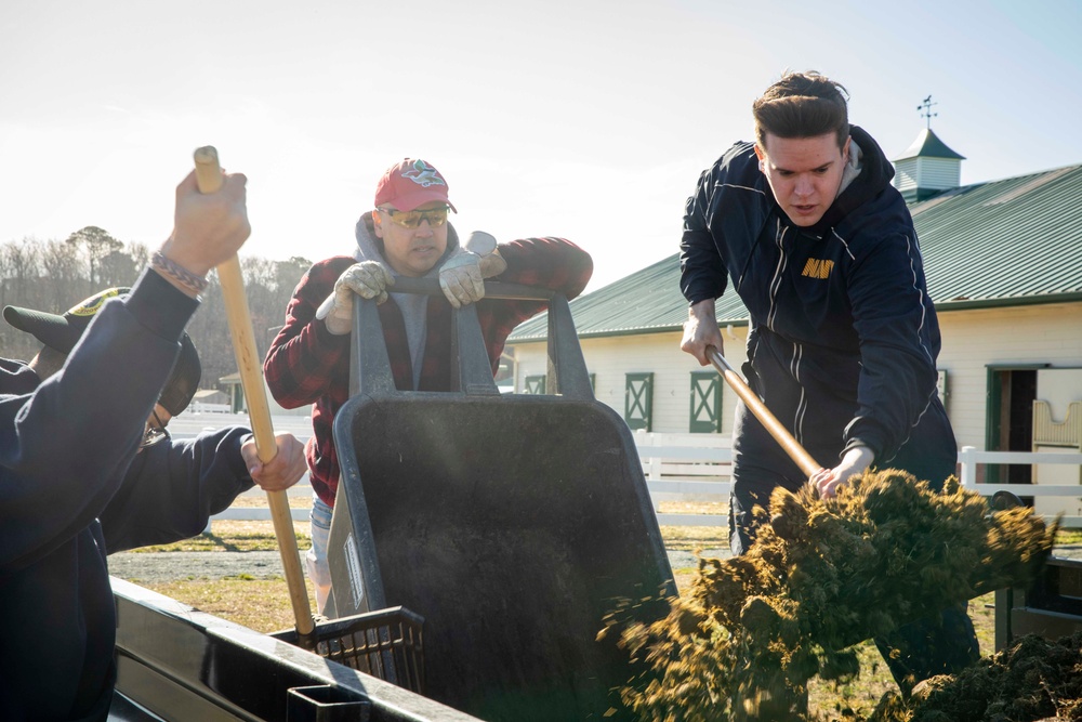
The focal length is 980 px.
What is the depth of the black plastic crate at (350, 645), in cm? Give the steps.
Edges: (271, 634), (422, 692)
Actual span ≈ 33.7 cm
Apparent span = sqrt((422 - 271)^2 + (692 - 634)^2) = 162 px
Depth = focal length * actual span / apparent span = 980 * 33.7 / 162 = 203.9 cm
